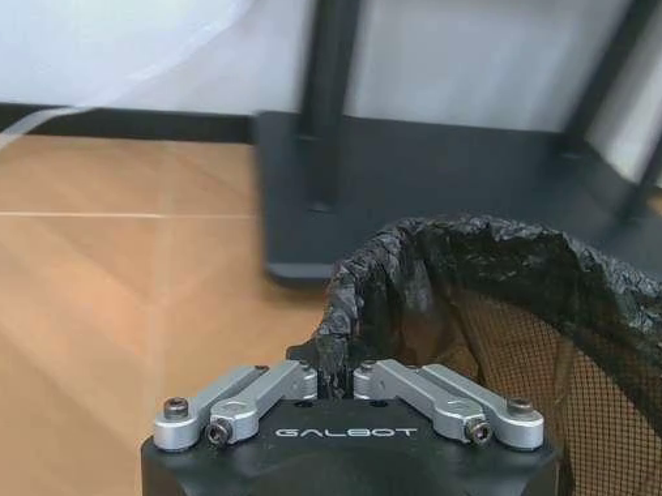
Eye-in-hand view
What's the depth to the surface at (154, 58)? Answer in centimetres.
87.2 cm
Compute the norm of the vector from the floor at pixel (41, 321) to the surface at (229, 146). Answer in centimetres.
50.1 cm
How far is the surface at (321, 234) from where the picture was taken? Answer in centimetres.
71.3 cm
